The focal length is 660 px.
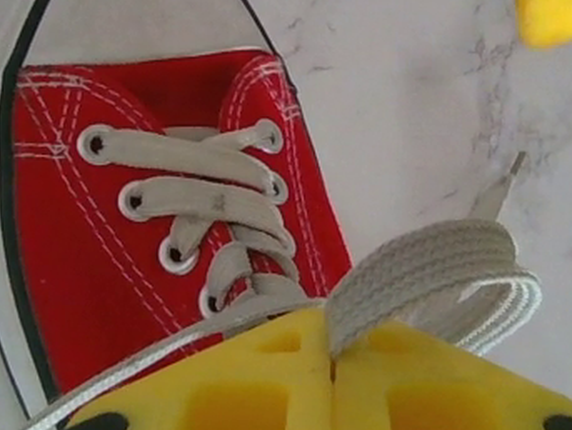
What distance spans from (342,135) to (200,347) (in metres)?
0.124

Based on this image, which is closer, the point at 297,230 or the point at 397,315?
the point at 397,315

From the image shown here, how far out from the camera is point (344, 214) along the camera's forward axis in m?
0.226

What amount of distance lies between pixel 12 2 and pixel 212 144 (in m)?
0.093

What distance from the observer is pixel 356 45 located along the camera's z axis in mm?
263

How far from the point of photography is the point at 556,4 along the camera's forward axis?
0.300 ft

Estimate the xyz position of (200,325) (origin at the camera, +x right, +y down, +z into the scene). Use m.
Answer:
(-0.017, 0.022, 0.134)

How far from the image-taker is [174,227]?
0.151 m

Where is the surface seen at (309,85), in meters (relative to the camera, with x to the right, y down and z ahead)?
(0.009, -0.049, 0.243)

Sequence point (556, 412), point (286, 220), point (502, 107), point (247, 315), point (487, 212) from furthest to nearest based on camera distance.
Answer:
point (502, 107)
point (487, 212)
point (286, 220)
point (247, 315)
point (556, 412)

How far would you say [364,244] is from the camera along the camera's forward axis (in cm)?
22.4

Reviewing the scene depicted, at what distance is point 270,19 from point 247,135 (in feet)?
0.329

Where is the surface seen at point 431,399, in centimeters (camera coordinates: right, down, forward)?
(1.6, 2.0, 7.4)

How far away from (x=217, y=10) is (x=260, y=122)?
34 millimetres

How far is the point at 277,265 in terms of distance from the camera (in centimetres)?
14.5

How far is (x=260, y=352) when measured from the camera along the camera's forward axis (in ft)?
0.267

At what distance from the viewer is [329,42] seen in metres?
0.257

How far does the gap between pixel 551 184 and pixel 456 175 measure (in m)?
0.055

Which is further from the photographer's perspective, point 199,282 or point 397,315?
point 199,282

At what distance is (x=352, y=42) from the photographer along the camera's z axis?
0.263 metres

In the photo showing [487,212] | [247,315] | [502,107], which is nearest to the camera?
[247,315]

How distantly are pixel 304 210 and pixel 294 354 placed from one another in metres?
0.094

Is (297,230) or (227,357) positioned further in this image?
(297,230)
